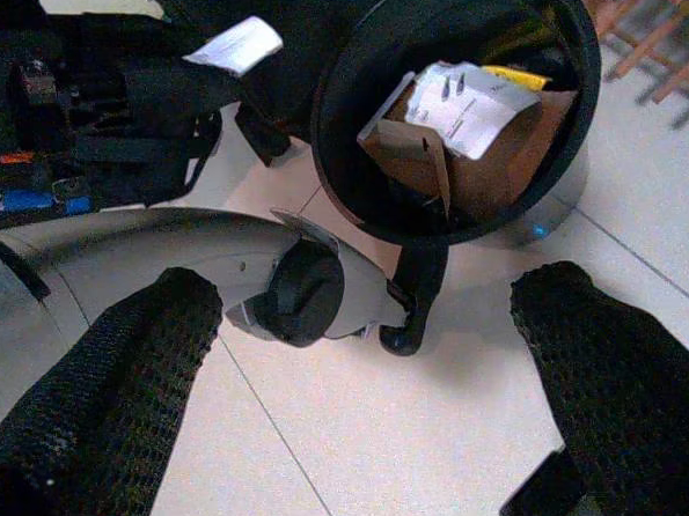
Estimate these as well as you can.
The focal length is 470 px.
point column 651, row 430 distance from lens: 0.064 m
point column 631, row 54 depth (from camera): 0.515 m
point column 674, row 462 depth: 0.062 m
point column 195, row 292 vs point column 410, row 452 nearer camera: Point column 195, row 292
estimated depth of point column 607, row 479: 0.072 m
